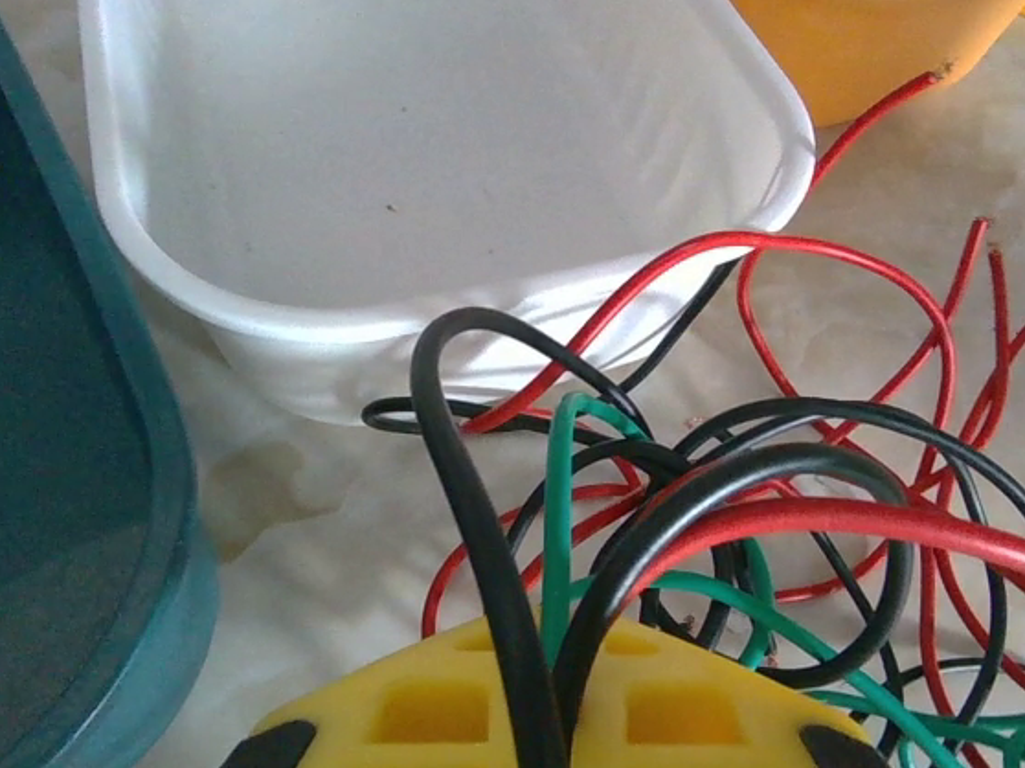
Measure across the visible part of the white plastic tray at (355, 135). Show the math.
True size ≈ 15.3 cm
Edge pixels: (96, 179), (807, 179)
Size in the image = 807 - 96 = 711 px
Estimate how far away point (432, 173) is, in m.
0.24
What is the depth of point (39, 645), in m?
0.15
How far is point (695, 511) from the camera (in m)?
0.07
